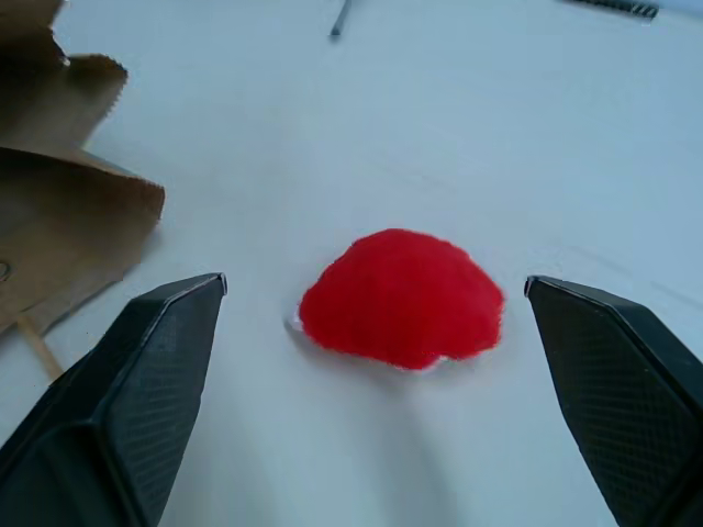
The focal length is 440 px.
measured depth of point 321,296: 164 millimeters
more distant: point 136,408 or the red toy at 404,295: The red toy at 404,295
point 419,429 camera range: 154 millimeters
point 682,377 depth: 58 millimeters
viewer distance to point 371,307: 153 millimeters
